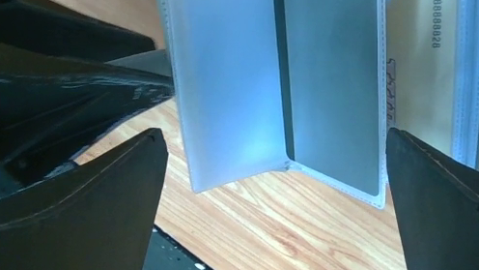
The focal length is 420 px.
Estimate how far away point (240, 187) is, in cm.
24.2
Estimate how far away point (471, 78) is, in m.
0.159
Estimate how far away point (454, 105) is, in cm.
16.0
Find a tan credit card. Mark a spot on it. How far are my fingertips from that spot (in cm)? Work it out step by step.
Where the fingertips would meet: pixel (258, 139), depth: about 14.9 cm
Tan credit card: pixel (422, 5), depth: about 15.1 cm
Ahead = object depth - fingertip depth = 15.1 - 14.9 = 0.2 cm
Right of the fingertips: about 6.0 cm
Down from the fingertips: about -4.9 cm
Straight-line distance = sqrt(ahead^2 + right^2 + down^2) = sqrt(0.2^2 + 6.0^2 + (-4.9)^2) = 7.7 cm
